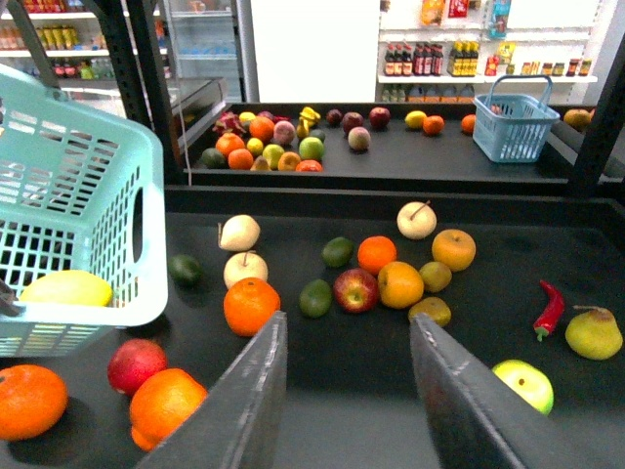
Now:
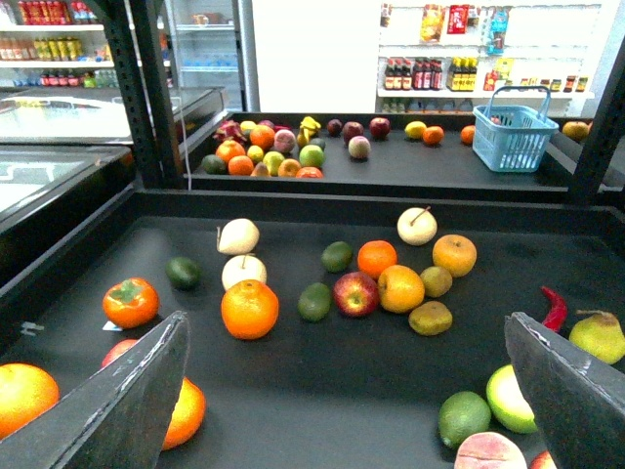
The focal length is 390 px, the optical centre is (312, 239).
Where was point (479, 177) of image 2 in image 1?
[479, 168]
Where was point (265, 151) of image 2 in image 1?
[264, 144]
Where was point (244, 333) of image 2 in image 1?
[247, 331]
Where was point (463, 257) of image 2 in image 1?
[462, 252]
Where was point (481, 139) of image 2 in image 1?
[482, 129]
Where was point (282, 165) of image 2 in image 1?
[282, 158]
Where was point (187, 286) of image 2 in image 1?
[190, 284]
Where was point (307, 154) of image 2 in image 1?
[306, 147]
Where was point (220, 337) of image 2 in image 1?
[223, 335]
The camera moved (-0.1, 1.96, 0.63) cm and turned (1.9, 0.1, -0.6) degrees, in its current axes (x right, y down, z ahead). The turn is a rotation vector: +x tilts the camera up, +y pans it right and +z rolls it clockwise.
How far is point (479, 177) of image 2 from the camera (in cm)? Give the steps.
Same point in image 1: (479, 168)
Lens distortion: small
Without the rotation = (479, 168) rotated by (-1.9, -0.1, 0.6) degrees = (478, 183)
Shift in y = 183 − 177 = 6 px, too small to triangulate
Estimated depth ≈ 142.8 cm
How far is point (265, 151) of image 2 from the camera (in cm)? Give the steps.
Same point in image 1: (264, 144)
Lens distortion: small
Without the rotation = (264, 144) rotated by (-1.9, -0.1, 0.6) degrees = (265, 157)
Shift in y = 157 − 151 = 6 px, too small to triangulate
Estimated depth ≈ 174.8 cm
